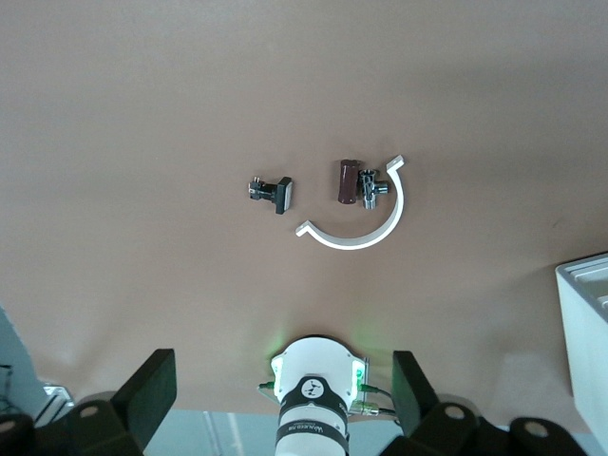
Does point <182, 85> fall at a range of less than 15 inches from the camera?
No
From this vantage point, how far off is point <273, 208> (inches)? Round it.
Looks like 23 inches.
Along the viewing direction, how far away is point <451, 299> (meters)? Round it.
About 0.65 meters.
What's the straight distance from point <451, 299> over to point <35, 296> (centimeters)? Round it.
Around 81 centimeters.
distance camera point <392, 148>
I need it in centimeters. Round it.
Roughly 53 centimeters.
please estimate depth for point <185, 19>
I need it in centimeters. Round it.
47 centimeters or so.
